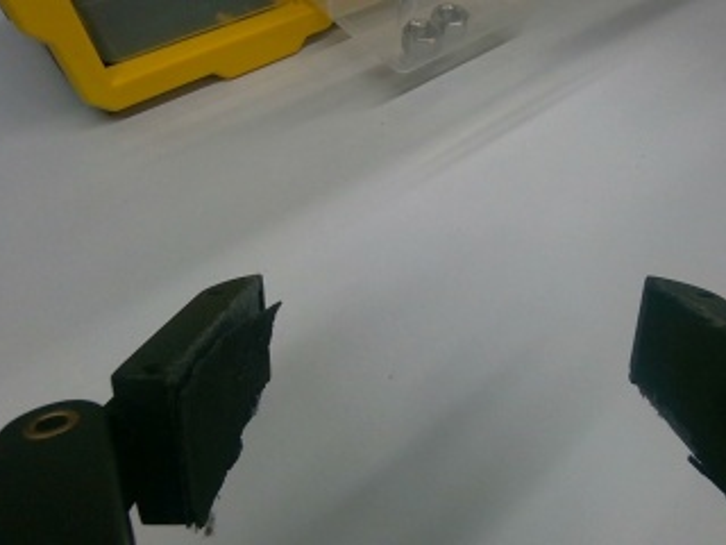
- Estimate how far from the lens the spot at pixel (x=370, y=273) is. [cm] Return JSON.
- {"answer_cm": 23.5}
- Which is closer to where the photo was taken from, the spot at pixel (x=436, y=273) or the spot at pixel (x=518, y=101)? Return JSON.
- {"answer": "spot at pixel (x=436, y=273)"}
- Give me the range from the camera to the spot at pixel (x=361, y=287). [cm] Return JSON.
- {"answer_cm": 23.1}
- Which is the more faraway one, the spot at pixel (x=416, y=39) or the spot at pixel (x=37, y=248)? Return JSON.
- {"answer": "spot at pixel (x=416, y=39)"}
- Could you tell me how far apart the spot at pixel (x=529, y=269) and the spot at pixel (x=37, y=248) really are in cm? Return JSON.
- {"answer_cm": 23.6}
